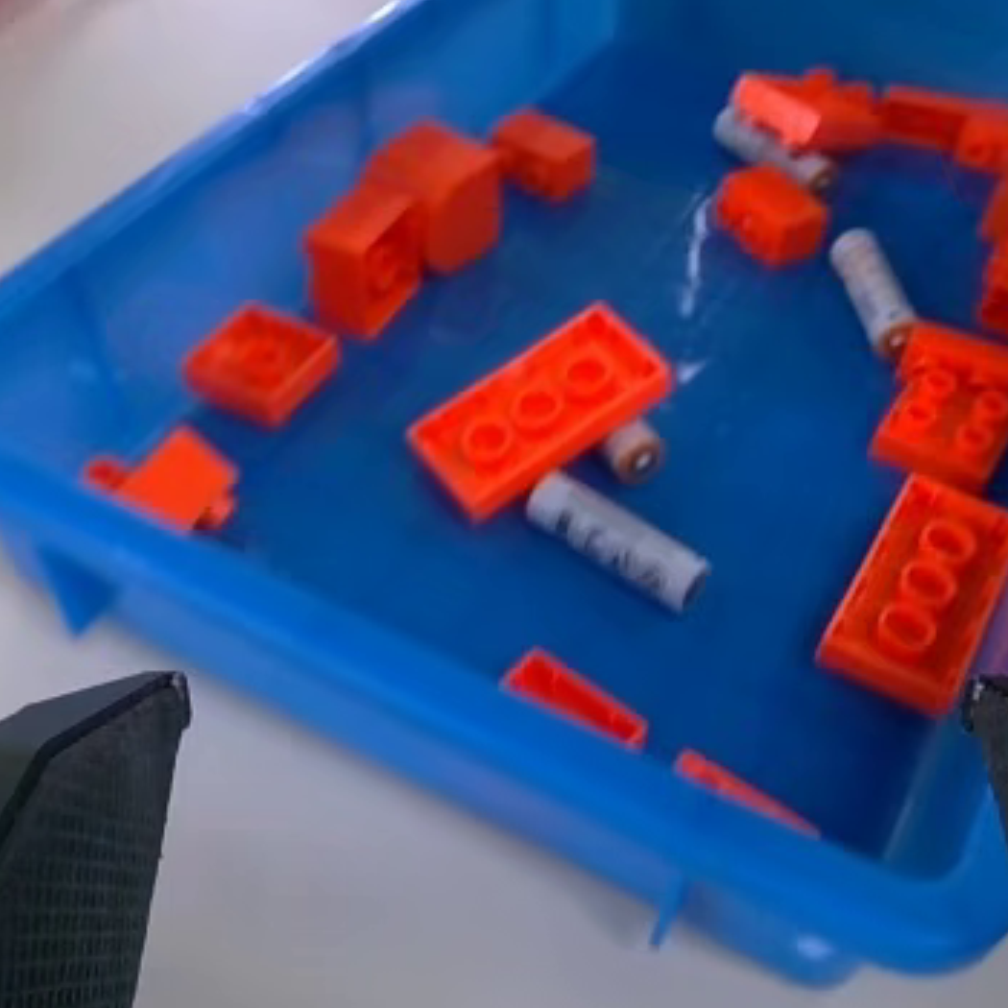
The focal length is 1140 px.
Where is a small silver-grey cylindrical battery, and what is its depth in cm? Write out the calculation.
Position in the image: (612, 537)
Edge pixels: (535, 490), (697, 589)
Size in pixels = √((697 − 535)² + (589 − 490)²) = 190 px
Actual size ≈ 4.5 cm
Distance = focal length × actual size / size in pixels = 1140 × 4.5 / 190 = 27.0 cm
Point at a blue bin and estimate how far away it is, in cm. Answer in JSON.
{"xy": [280, 620], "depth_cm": 18.9}
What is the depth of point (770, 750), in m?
0.238
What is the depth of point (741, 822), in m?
0.167
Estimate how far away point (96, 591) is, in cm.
23.9
